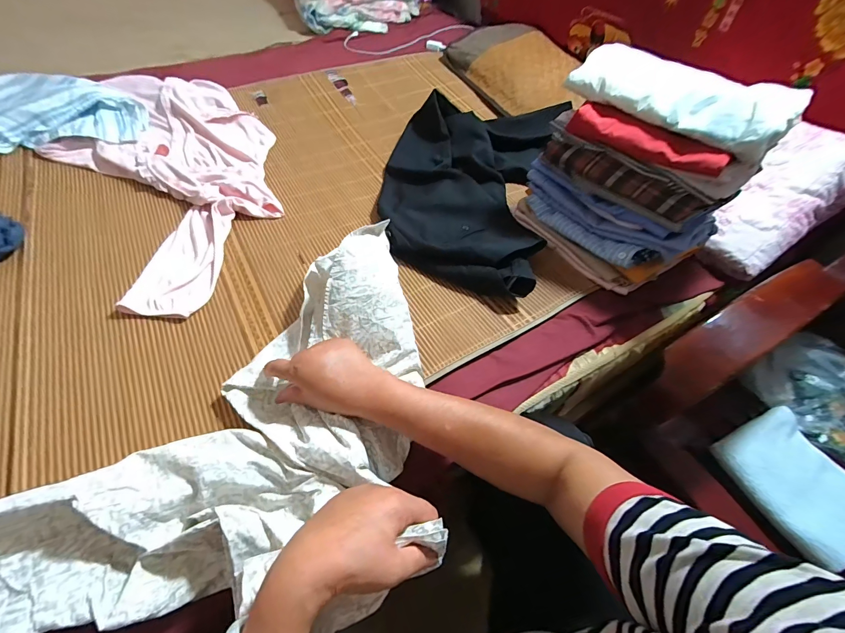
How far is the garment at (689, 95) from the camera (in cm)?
54.0
